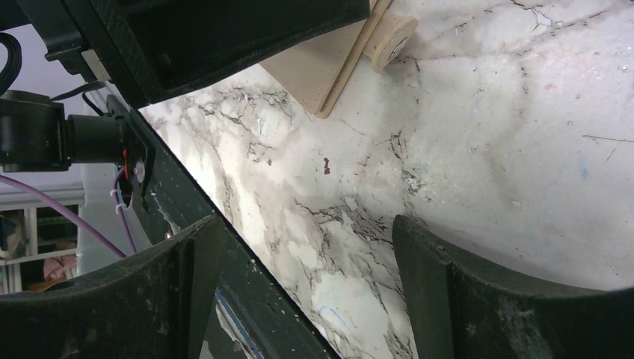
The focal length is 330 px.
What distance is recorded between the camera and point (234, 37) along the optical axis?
9.9 centimetres

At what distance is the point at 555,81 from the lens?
0.351ft

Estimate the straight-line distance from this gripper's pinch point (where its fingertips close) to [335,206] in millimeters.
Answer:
36

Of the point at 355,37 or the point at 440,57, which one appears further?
the point at 355,37

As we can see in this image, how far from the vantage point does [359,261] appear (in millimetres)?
171

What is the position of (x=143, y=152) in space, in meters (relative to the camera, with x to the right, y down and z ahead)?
(-0.210, -0.034, 0.386)

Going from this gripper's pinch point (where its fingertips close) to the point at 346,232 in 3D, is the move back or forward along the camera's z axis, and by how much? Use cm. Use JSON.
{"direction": "forward", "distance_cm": 2.8}

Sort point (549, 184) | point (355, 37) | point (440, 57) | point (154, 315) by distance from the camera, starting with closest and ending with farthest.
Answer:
point (154, 315) < point (549, 184) < point (440, 57) < point (355, 37)

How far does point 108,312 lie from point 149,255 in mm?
30

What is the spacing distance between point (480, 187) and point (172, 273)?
0.11 metres

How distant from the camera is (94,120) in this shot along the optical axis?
408 mm

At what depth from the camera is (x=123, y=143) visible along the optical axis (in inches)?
16.61

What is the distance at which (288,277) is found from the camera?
8.42 inches

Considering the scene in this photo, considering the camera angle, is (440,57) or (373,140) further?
(373,140)

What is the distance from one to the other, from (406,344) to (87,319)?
136 millimetres

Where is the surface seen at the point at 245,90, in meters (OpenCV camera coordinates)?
(-0.054, -0.066, 0.237)

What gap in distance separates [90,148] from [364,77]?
0.39 m

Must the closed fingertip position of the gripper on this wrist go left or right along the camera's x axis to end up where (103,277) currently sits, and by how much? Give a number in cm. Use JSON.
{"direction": "left", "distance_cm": 4.8}

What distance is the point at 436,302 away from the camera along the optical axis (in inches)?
3.70

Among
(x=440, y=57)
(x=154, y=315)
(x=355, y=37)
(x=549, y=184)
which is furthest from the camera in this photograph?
(x=355, y=37)

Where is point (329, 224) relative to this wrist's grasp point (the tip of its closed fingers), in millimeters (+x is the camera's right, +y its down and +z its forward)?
(11, 6, 36)

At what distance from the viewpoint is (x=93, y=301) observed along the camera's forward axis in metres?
0.06

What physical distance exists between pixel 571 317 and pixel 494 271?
1.38 inches

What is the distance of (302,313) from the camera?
209mm

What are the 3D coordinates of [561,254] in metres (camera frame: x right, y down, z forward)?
(0.082, 0.025, 0.109)

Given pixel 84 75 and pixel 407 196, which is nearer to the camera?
pixel 84 75

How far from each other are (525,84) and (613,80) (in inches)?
0.91
